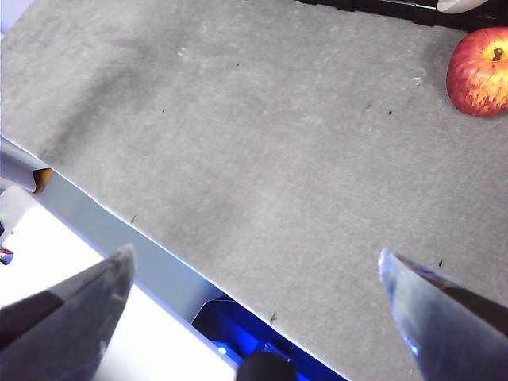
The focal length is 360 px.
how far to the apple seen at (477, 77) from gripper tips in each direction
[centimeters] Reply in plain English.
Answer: 18.9 centimetres to the right, 5.0 centimetres up and 21.0 centimetres forward to reach the apple seen at (477, 77).
